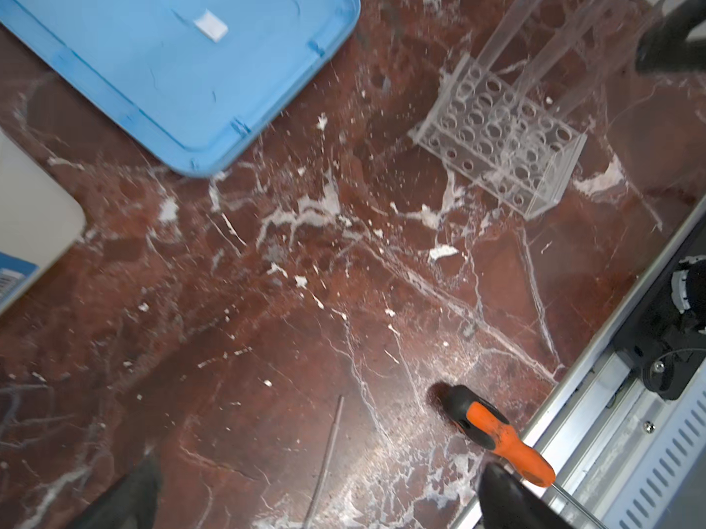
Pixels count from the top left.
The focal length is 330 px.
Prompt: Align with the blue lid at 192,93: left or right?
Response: Left

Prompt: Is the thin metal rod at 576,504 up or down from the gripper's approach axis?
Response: Down

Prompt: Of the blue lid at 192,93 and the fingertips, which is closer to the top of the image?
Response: The blue lid at 192,93

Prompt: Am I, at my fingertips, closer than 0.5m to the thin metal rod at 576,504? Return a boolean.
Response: True

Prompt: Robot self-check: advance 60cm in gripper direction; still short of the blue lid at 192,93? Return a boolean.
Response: False

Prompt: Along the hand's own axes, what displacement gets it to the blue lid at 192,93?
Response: 0.106m left, 0.105m up and 0.275m forward

